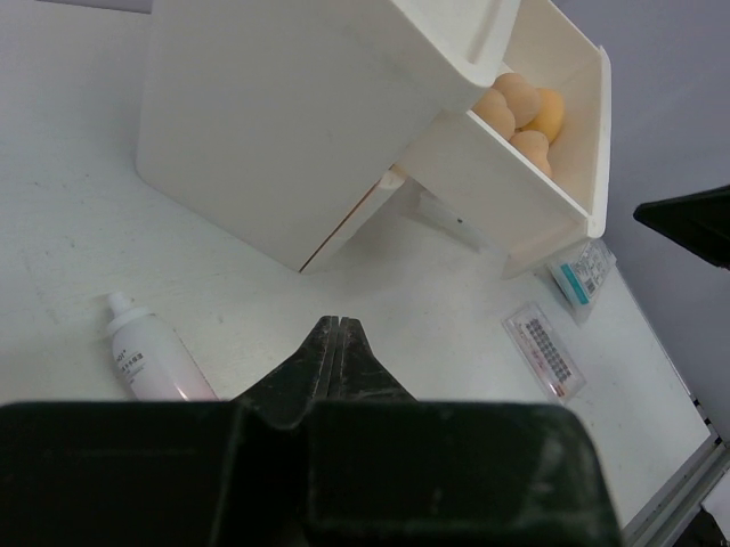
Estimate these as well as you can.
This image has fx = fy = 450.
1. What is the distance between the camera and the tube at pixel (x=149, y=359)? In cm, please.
~30.3 cm.
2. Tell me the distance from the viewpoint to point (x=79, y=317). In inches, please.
~13.0 in.
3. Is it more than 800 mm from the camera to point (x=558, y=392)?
No.
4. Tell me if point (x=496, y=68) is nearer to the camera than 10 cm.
No.
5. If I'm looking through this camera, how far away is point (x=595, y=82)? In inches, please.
~16.0 in.
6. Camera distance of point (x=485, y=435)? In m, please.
~0.033 m.
